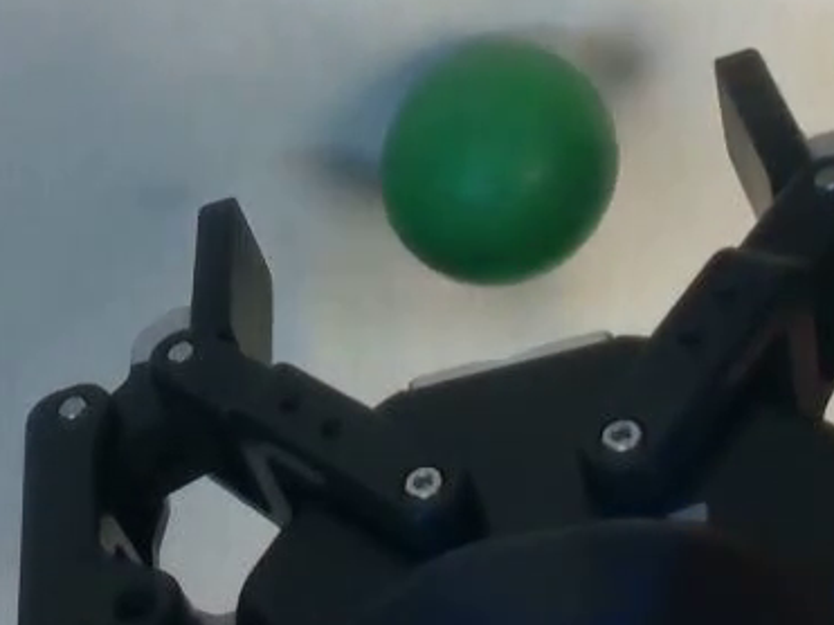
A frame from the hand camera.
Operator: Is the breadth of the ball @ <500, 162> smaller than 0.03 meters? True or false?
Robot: false
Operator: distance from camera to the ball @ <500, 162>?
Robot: It's about 0.233 meters away.
